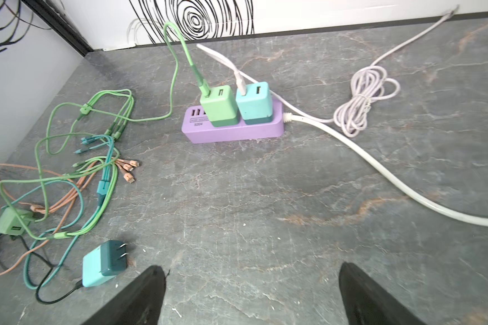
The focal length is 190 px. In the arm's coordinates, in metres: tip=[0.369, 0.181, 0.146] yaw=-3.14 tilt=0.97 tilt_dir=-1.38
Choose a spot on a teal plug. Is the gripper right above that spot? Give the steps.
Teal plug: pixel (254, 103)
Where the gripper would land: (281, 271)
Gap right in the picture ≈ -0.010 m
Gap up in the picture ≈ 0.170 m
Picture right, in the arm's axes = (cos(yaw), sin(yaw)) = (cos(-3.14), sin(-3.14)) = (-1.000, -0.002)
Picture up, in the arm's axes = (-sin(yaw), cos(yaw)) = (0.002, -1.000)
Move = gap right × picture right + gap up × picture up = -0.010 × (-1.000, -0.002) + 0.170 × (0.002, -1.000) = (0.010, -0.170) m
New position = tip + move = (0.369, 0.181) + (0.010, -0.170) = (0.379, 0.011) m
Distance to move = √(0.010² + (-0.170)²) = 0.170 m
Lined up (within 0.02 m)? 0.170 ≥ 0.02, so no
